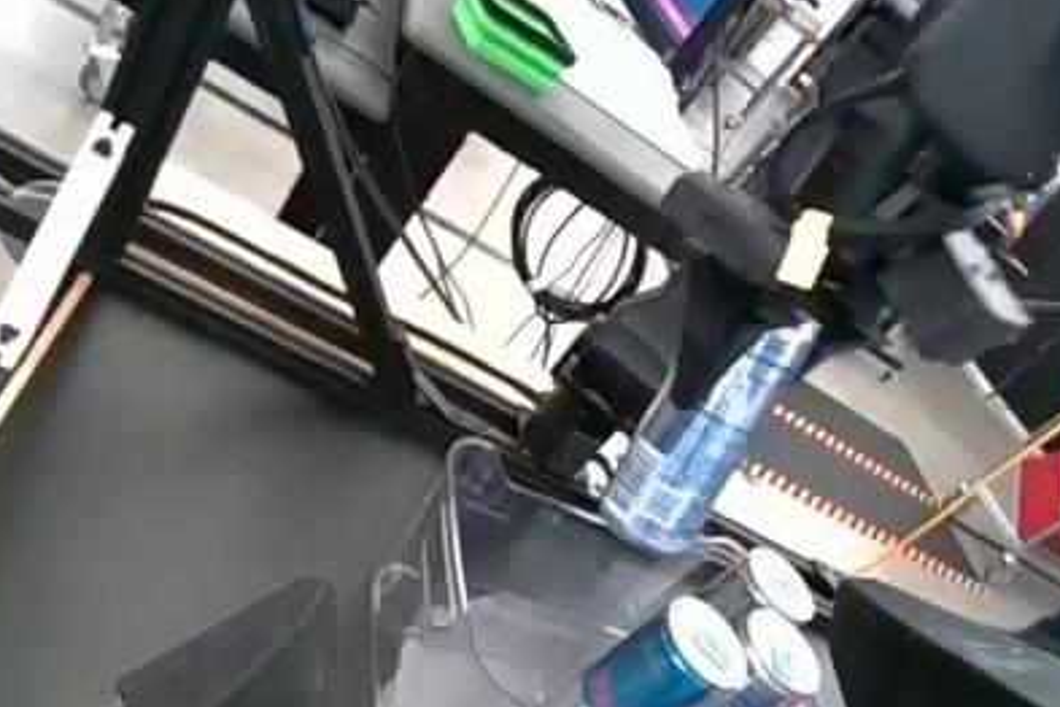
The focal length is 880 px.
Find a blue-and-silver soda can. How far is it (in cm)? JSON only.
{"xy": [689, 441], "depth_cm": 42.0}
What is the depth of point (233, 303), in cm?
59.4
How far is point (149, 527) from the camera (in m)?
0.462
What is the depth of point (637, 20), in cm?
86.4
